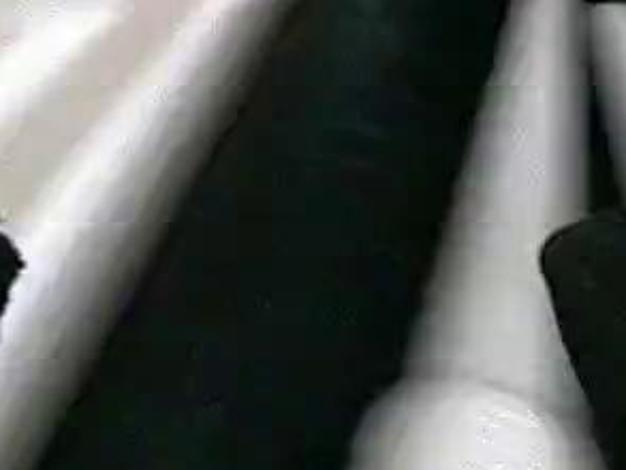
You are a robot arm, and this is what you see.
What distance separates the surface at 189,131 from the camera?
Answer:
Roughly 15.4 inches from the viewpoint.
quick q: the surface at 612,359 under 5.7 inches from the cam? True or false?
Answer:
True.
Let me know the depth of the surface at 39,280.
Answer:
The depth is 10.9 inches.
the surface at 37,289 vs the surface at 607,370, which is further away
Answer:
I think the surface at 37,289.
